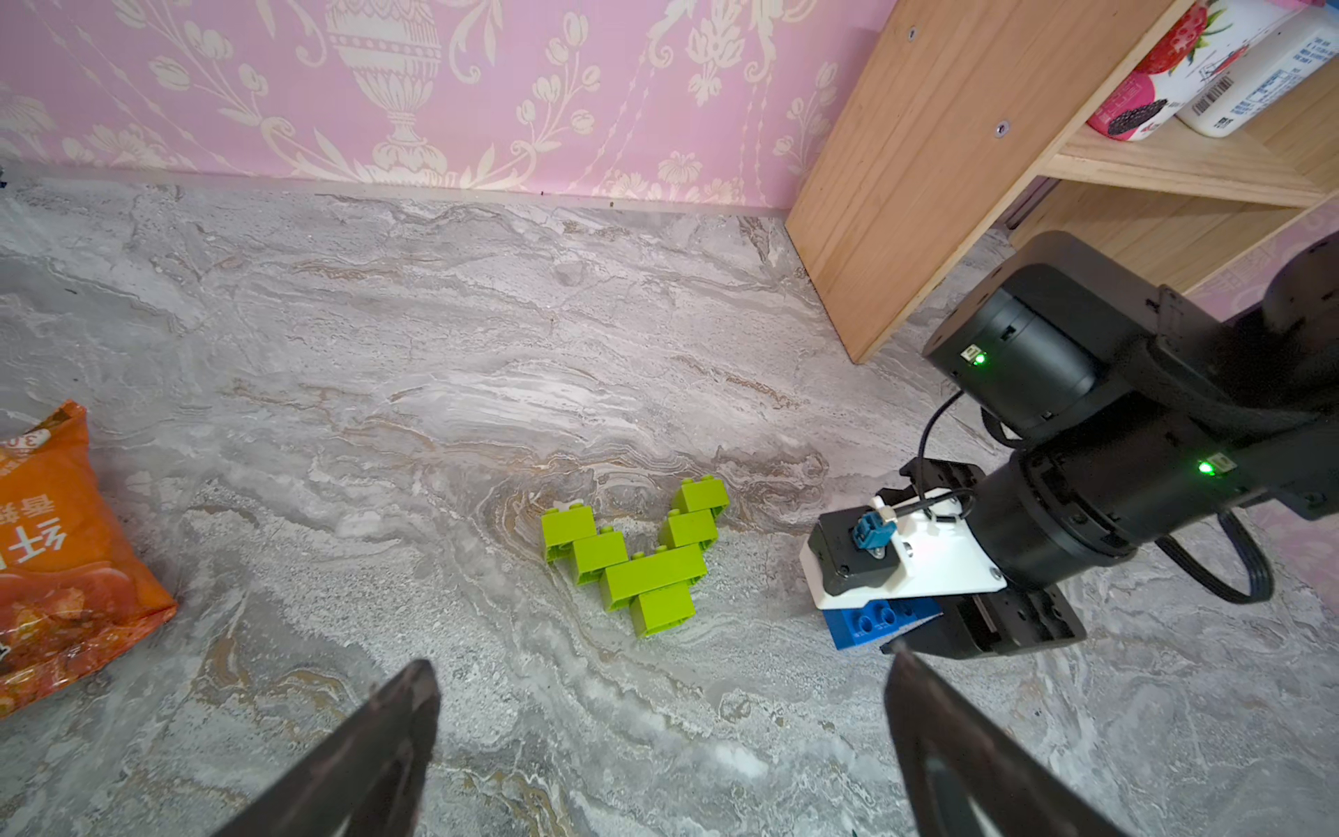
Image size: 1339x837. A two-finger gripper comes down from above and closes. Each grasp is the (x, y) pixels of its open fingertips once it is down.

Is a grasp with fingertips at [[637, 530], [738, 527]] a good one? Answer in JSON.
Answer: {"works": true}

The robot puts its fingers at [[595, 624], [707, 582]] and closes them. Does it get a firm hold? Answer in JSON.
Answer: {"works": true}

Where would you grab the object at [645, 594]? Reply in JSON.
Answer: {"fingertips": [[634, 538], [686, 650]]}

